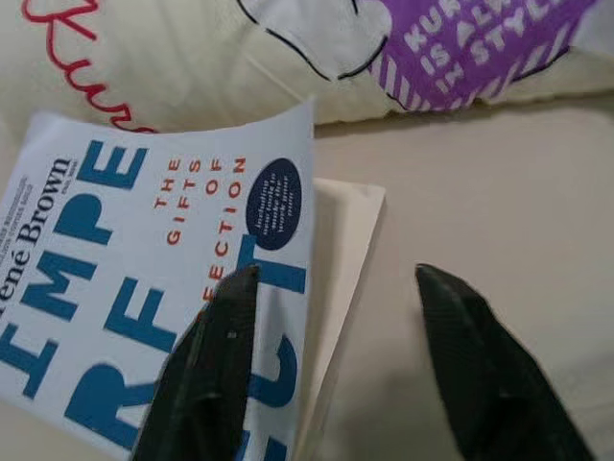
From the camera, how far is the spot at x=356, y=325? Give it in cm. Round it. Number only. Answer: 17
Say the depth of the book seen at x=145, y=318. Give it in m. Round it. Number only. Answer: 0.17
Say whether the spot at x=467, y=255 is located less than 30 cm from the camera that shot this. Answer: yep
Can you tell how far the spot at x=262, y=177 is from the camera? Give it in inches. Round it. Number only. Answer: 6
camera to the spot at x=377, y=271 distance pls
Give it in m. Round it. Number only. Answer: 0.18
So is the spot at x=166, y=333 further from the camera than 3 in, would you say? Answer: yep
